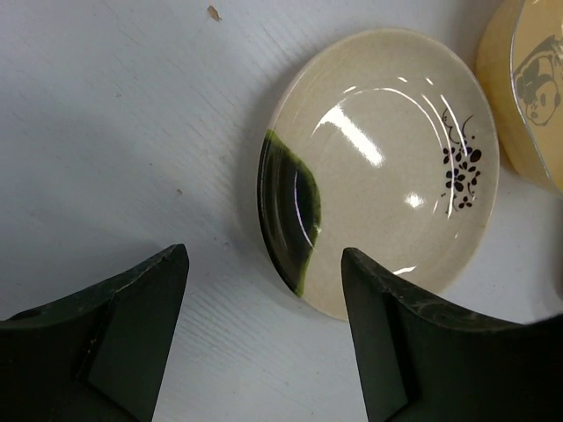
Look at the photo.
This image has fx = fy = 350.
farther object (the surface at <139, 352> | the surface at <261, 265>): the surface at <261, 265>
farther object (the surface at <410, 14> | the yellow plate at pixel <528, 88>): the yellow plate at pixel <528, 88>
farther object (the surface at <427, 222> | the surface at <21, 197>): the surface at <427, 222>
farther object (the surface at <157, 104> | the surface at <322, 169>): the surface at <322, 169>
